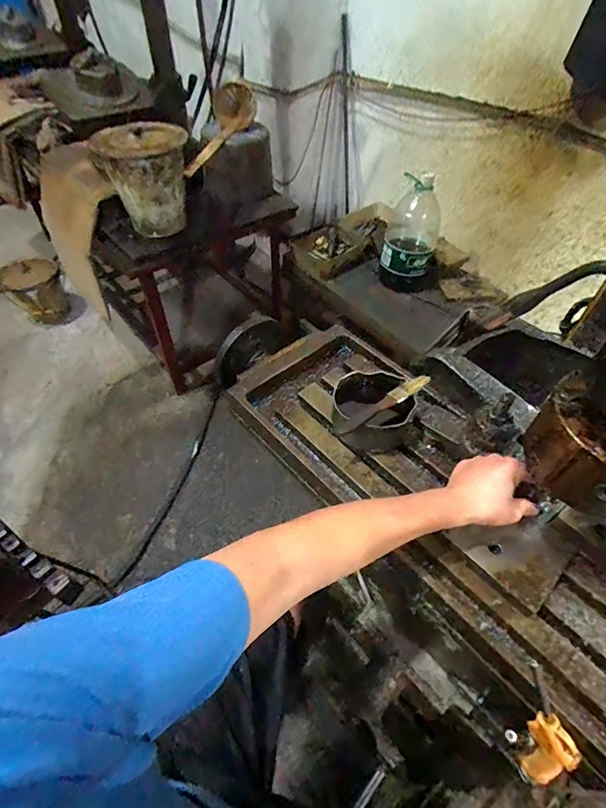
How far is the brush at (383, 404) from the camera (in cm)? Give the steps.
Edges: (335, 434), (428, 376)
Actual size across the line of sight ≈ 14.3 cm
Size in the image = √((428 − 335)² + (434 − 376)²) = 110 px
Focal length ≈ 420 px
Distance = focal length × actual size / size in the image = 420 × 14.3 / 110 = 54.6 cm
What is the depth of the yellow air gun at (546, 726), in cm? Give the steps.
Edges: (530, 662), (578, 766)
Actual size across the line of sight ≈ 11.3 cm
Size in the image = √((578 − 530)² + (766 − 662)²) = 115 px
Distance = focal length × actual size / size in the image = 420 × 11.3 / 115 = 41.3 cm
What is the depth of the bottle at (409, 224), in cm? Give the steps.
Edges: (429, 173), (396, 291)
Actual size across the line of sight ≈ 41.5 cm
Size in the image = √((429 − 396)² + (291 − 173)²) = 123 px
Distance = focal length × actual size / size in the image = 420 × 41.5 / 123 = 141.7 cm
